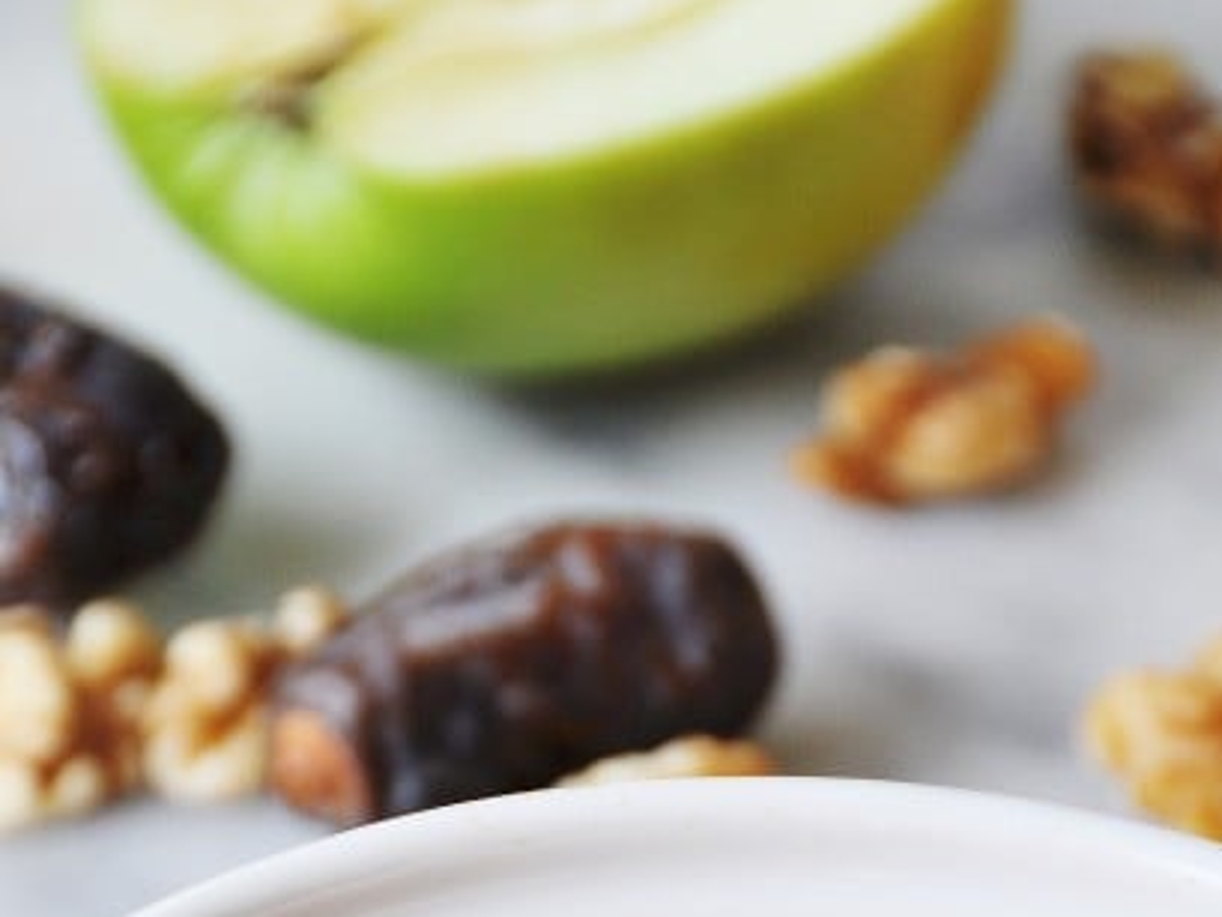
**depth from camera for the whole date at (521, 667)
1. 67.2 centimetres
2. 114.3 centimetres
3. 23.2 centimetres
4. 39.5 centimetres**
4

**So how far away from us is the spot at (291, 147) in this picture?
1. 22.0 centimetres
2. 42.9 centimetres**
2

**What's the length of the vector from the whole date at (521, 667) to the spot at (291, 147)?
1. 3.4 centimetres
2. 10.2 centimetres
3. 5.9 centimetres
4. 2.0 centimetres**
3

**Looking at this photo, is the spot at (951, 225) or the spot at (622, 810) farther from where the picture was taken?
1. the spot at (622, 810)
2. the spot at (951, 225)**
2

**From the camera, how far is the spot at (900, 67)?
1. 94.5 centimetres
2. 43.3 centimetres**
2

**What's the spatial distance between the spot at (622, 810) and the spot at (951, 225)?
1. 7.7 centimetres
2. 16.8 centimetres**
2

